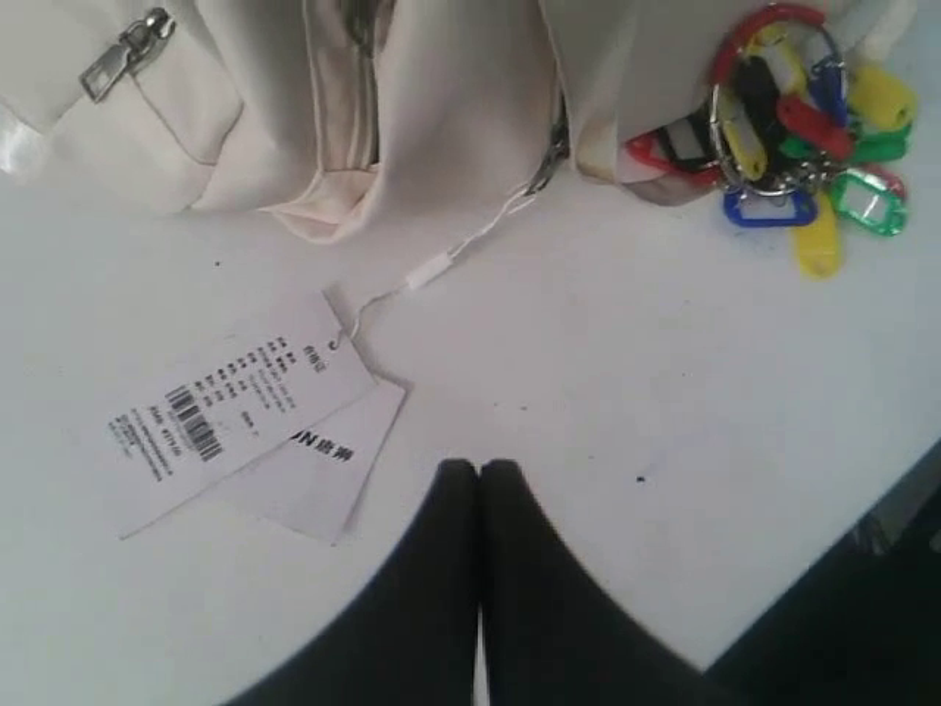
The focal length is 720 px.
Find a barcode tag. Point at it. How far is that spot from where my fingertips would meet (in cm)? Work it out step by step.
Where the fingertips would meet: at (480, 513), depth ≈ 12.0 cm
Barcode tag: at (280, 374), depth ≈ 29.1 cm
Ahead = object depth − fingertip depth = 29.1 − 12.0 = 17.1 cm
Right of the fingertips ≈ -7.8 cm
Down from the fingertips ≈ -1.0 cm
Total distance = √(ahead² + right² + down²) = √(17.1² + (-7.8)² + (-1.0)²) = 18.8 cm
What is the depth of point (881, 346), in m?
0.35
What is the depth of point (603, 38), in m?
0.22
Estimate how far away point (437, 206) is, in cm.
28.6
